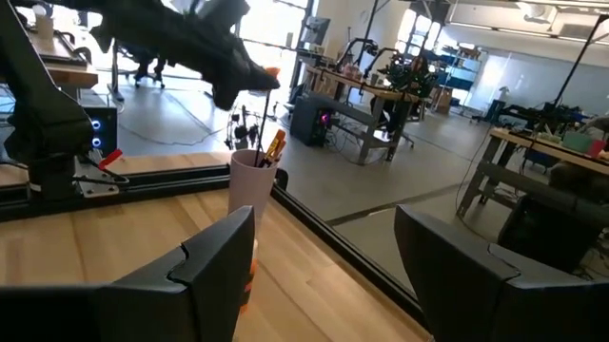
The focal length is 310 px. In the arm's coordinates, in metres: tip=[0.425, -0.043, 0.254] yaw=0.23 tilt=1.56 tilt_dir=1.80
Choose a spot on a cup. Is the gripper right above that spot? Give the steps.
Cup: pixel (252, 179)
Where the gripper would land: below the image
Offset right in the image ≈ -0.064 m
Offset up in the image ≈ 0.348 m
Image right, in the arm's axes = (cos(yaw), sin(yaw)) = (cos(0.23), sin(0.23)) = (0.974, 0.228)
Image up, in the arm's axes = (-sin(yaw), cos(yaw)) = (-0.228, 0.974)
Move = offset right × image right + offset up × image up = -0.064 × (0.974, 0.228) + 0.348 × (-0.228, 0.974) = (-0.142, 0.324) m
Goal = tip + move = (0.425, -0.043) + (-0.142, 0.324) = (0.283, 0.281) m
Length of the move = √((-0.142)² + 0.324²) = 0.354 m
Lined up (within 0.02 m)? 0.354 ≥ 0.02, so no
